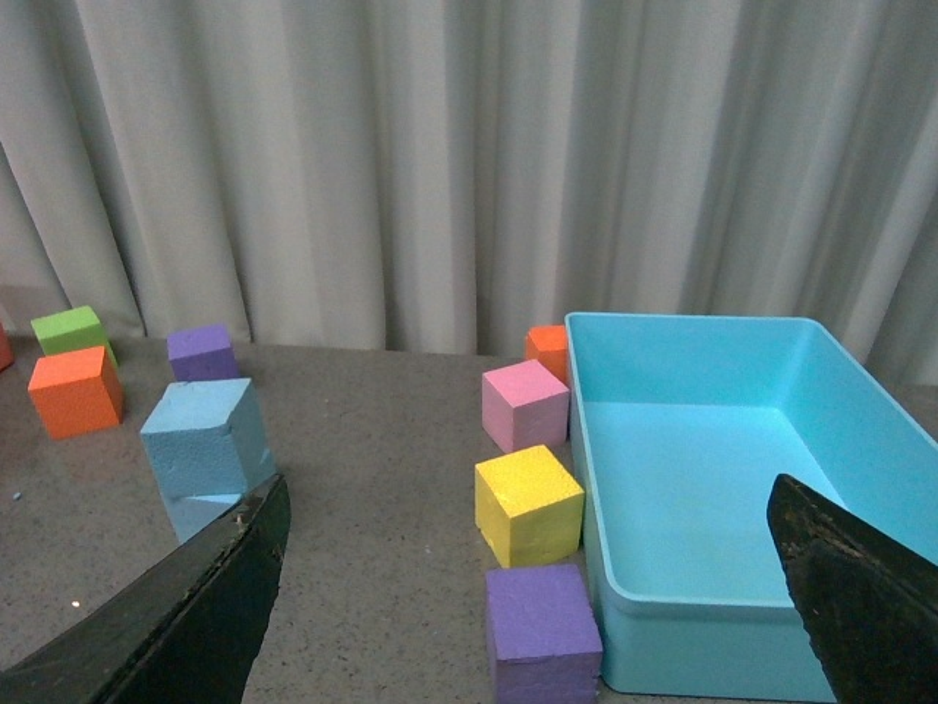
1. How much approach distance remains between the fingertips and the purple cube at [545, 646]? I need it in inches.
The purple cube at [545, 646] is 4.6 inches ahead.
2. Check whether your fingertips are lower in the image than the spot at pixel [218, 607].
No.
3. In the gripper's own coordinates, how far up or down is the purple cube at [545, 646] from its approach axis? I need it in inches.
It's 8.6 inches down in the gripper's frame.
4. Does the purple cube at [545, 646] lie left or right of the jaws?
The answer is right.
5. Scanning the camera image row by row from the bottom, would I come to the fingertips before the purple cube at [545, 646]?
No.
